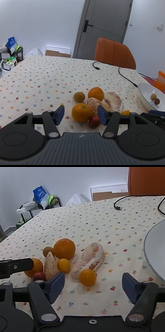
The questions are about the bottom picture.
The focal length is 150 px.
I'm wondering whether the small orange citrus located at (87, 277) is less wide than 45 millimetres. yes
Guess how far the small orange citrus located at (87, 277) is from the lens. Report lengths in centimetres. about 21.2 centimetres
